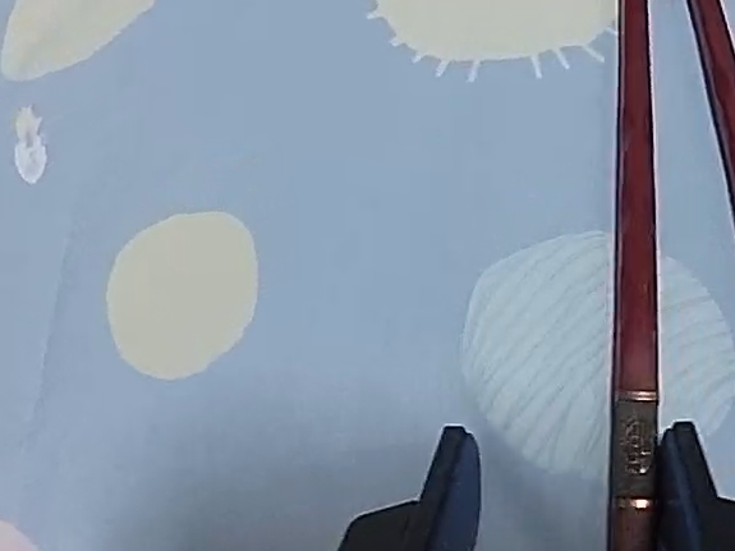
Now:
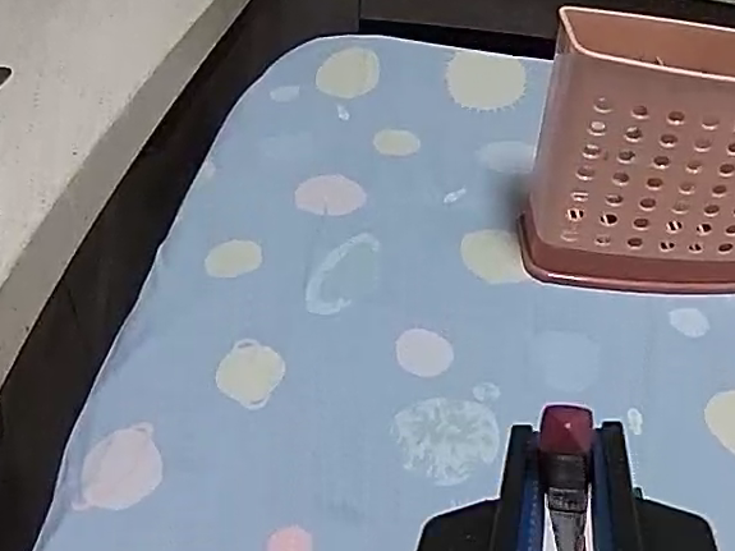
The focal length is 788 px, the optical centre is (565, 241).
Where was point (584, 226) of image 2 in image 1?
out of view
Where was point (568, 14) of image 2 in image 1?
out of view
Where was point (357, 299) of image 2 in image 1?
out of view
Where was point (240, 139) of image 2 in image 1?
out of view
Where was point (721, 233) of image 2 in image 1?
out of view
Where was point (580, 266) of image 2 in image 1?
out of view
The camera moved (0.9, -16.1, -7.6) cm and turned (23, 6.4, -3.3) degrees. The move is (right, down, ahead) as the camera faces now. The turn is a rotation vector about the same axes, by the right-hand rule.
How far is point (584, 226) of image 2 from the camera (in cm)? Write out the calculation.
In image 1: out of view, so can't triangulate
Depth ≈ 43.5 cm
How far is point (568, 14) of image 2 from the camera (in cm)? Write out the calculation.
In image 1: out of view, so can't triangulate
Depth ≈ 40.4 cm
